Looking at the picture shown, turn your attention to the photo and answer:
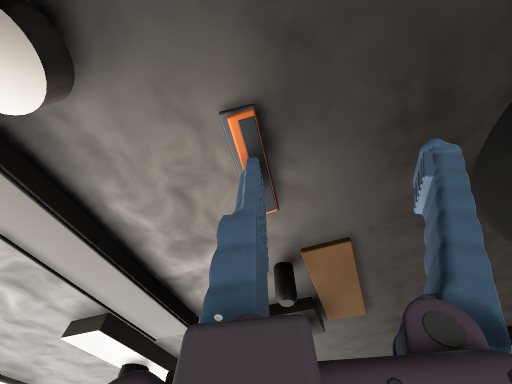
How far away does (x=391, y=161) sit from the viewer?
21.0 cm

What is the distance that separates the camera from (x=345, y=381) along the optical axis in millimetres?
59

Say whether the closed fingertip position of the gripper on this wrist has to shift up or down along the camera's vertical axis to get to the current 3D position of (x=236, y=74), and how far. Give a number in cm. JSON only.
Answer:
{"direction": "up", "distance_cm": 7.0}

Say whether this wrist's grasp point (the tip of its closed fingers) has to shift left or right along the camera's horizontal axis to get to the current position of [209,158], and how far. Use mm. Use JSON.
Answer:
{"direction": "left", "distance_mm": 48}

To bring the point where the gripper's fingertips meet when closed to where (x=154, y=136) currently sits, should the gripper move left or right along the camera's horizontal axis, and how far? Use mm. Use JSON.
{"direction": "left", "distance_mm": 92}

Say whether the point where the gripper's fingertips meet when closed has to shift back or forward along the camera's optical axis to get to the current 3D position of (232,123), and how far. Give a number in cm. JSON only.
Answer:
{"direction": "back", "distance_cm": 2.7}

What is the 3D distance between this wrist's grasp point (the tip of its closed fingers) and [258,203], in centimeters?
6.5

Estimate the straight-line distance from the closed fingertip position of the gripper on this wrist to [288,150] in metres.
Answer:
0.03

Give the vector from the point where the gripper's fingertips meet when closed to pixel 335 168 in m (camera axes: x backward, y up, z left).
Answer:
(-0.011, 0.006, -0.069)

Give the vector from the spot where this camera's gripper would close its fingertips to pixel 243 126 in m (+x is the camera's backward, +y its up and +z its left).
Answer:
(0.026, 0.035, 0.015)

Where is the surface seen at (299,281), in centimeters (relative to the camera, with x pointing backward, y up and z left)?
(-32.0, -12.5, -6.1)

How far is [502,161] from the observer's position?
7.27 inches

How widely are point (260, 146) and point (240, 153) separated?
0.02m

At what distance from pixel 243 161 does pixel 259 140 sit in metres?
0.02

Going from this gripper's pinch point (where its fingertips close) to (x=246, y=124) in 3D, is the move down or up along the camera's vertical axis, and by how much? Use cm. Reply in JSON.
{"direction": "up", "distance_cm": 3.6}

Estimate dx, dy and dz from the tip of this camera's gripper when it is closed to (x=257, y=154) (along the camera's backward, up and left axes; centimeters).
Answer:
(1.1, 1.6, 0.4)

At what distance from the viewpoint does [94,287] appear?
11.46 inches

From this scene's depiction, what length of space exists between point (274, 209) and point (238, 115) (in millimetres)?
98

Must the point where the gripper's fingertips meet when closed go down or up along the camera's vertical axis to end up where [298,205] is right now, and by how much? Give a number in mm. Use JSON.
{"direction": "down", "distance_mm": 30}

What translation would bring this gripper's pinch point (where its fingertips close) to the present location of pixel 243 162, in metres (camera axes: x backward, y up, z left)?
(0.007, 0.009, 0.016)
